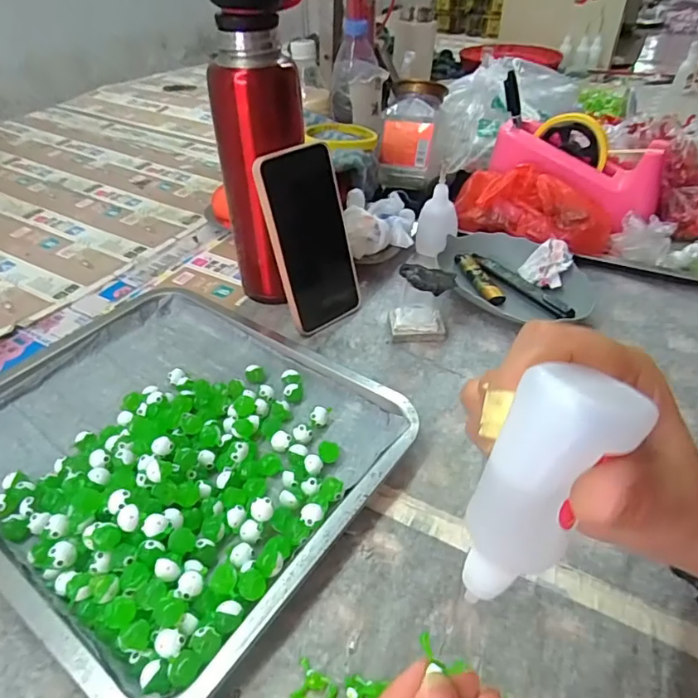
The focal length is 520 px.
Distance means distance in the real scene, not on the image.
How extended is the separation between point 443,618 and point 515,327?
0.283 m

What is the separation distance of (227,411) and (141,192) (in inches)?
18.63

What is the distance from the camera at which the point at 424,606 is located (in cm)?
30.2

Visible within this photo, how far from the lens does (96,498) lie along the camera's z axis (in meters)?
0.332

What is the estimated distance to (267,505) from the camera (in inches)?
12.86

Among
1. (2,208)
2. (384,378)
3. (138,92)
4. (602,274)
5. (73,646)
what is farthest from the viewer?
(138,92)

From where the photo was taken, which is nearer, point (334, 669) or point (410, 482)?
point (334, 669)

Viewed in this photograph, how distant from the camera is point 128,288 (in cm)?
55.6

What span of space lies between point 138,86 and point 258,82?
851mm

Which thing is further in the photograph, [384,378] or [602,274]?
[602,274]

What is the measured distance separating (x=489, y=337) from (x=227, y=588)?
0.315 m

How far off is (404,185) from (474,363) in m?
0.318

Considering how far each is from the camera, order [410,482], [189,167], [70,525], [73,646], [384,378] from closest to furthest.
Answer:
[73,646]
[70,525]
[410,482]
[384,378]
[189,167]

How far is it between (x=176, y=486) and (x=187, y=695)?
12.2cm

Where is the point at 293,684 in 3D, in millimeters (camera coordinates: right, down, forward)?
(-29, 177, 273)

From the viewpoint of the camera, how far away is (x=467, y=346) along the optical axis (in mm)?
476

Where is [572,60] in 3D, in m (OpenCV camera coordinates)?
(0.506, -0.654, 1.170)

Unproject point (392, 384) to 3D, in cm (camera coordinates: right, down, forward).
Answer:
(3.7, 3.0, 44.1)

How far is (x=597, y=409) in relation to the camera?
0.436ft

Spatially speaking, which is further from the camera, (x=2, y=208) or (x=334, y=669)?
(x=2, y=208)

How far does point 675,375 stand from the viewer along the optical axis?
17.28 inches

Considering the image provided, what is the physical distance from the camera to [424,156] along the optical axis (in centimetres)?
65.8

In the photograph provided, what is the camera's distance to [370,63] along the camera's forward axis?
2.323 feet
